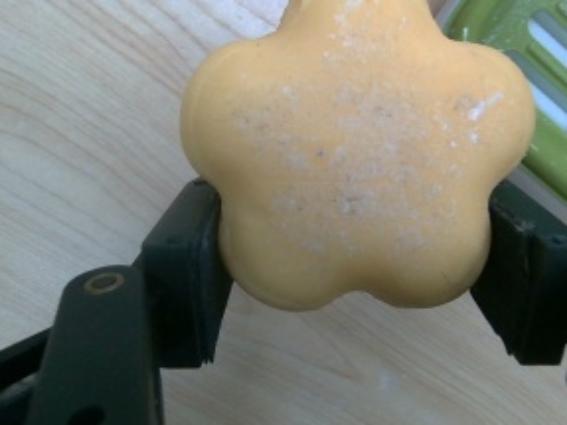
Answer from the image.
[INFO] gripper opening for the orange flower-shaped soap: 6 cm
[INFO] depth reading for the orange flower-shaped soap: 7 cm
